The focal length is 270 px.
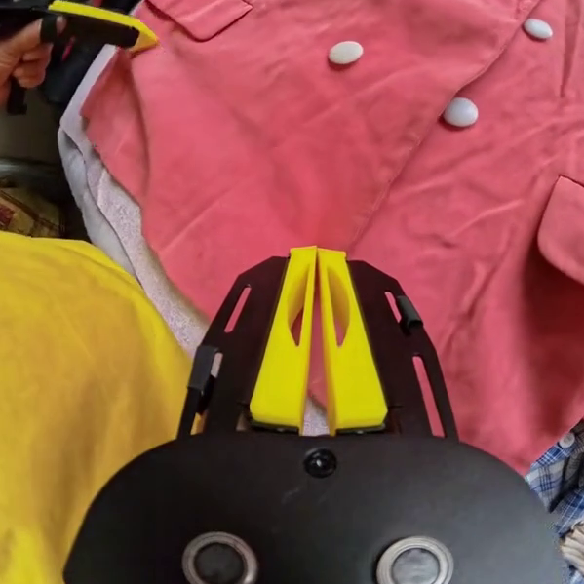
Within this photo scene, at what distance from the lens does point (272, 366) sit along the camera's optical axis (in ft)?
0.243

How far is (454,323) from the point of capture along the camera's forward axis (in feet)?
0.412

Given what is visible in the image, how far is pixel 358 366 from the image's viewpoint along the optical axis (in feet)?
0.240

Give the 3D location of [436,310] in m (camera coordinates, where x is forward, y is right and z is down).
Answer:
(0.128, 0.073, 0.011)

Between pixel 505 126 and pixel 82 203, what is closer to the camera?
pixel 505 126

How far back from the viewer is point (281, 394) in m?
0.068

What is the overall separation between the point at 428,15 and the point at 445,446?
0.200 meters

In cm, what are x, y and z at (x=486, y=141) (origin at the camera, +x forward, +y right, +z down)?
(10.5, 10.2, -7.6)

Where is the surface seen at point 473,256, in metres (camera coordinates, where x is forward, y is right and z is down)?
(0.118, 0.091, -0.015)

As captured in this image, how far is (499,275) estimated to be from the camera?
114 millimetres

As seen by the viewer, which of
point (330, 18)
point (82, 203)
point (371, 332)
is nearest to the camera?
point (371, 332)

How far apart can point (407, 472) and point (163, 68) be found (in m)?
0.277

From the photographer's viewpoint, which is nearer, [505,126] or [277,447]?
[277,447]

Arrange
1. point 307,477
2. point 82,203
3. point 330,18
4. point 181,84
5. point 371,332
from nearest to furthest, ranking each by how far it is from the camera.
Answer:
1. point 307,477
2. point 371,332
3. point 330,18
4. point 181,84
5. point 82,203

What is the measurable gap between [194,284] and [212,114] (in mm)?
116

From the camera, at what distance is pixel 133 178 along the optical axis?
193 mm

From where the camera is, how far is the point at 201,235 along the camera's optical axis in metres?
0.173

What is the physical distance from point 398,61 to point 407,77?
1.4cm

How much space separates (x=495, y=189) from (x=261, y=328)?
13.0 centimetres

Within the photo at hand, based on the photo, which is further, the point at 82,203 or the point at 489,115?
the point at 82,203

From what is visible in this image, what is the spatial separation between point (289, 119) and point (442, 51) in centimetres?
10.1

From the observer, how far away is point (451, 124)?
0.110 metres

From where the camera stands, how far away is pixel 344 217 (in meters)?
0.137
